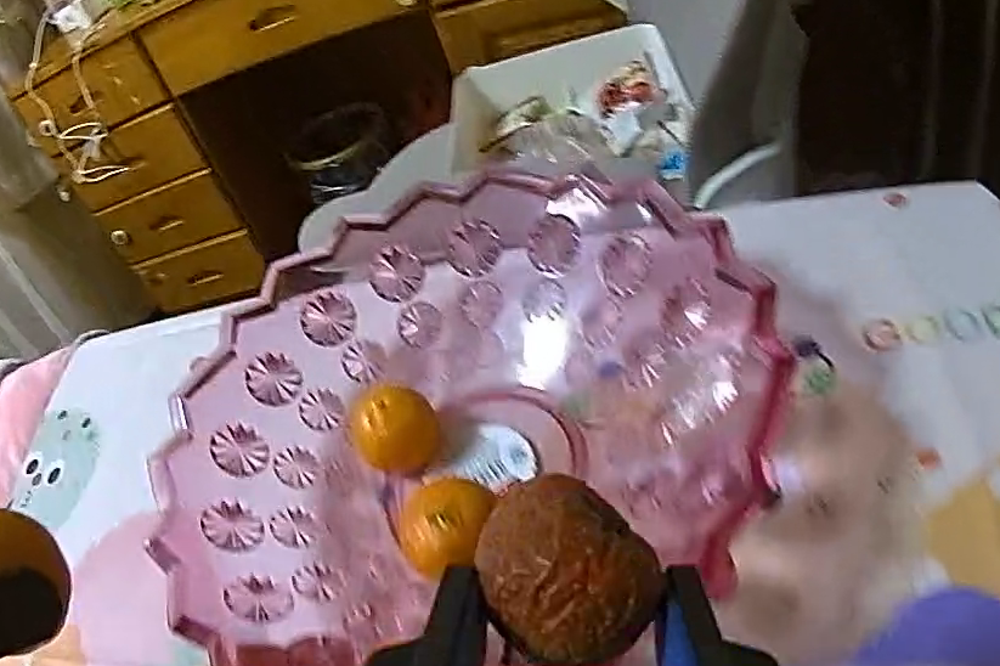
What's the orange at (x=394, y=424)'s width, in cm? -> around 4.2 centimeters
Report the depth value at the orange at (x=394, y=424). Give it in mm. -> around 325 millimeters
